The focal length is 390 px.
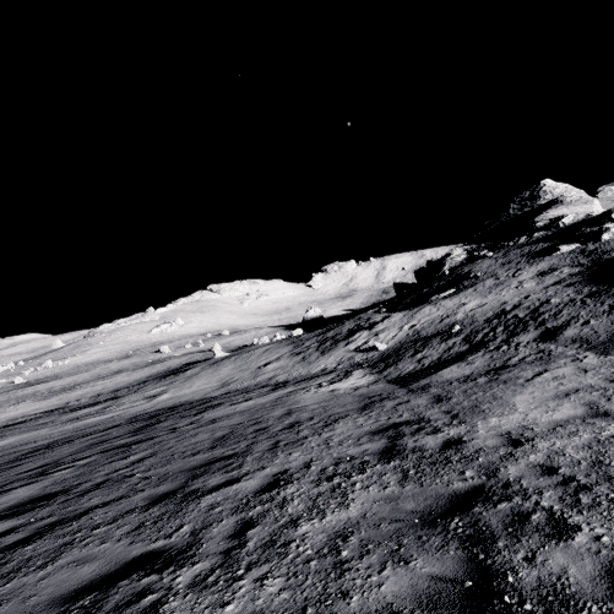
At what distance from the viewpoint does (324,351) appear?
27.9 metres

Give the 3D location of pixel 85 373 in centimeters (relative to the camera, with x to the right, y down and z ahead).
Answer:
(-3627, 1127, 6594)

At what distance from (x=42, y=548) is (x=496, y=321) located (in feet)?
66.8

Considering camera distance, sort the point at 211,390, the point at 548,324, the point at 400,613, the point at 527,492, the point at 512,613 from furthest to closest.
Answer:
the point at 211,390
the point at 548,324
the point at 527,492
the point at 400,613
the point at 512,613

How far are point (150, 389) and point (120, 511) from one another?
28096 mm

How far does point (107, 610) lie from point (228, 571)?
1219 mm

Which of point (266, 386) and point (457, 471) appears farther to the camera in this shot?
point (266, 386)

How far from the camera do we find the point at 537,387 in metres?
9.39

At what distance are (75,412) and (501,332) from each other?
29.7m

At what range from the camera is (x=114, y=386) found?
42818 mm

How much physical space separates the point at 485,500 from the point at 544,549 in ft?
3.80

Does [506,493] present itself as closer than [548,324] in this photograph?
Yes

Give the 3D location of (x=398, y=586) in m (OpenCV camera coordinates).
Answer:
(0.81, 2.48, 3.25)

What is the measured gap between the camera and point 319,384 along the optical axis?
60.3 feet

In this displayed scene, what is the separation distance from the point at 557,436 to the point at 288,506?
4557mm

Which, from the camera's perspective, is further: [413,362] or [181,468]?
[413,362]

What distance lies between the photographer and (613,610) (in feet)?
8.12

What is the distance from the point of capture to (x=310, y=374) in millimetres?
23229

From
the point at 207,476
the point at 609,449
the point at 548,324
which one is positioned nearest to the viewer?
the point at 609,449

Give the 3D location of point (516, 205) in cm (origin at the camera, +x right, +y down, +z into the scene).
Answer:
(3593, -1705, 6654)

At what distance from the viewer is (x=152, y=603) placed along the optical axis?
382cm

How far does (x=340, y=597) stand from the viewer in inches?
129

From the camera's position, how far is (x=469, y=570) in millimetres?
3247
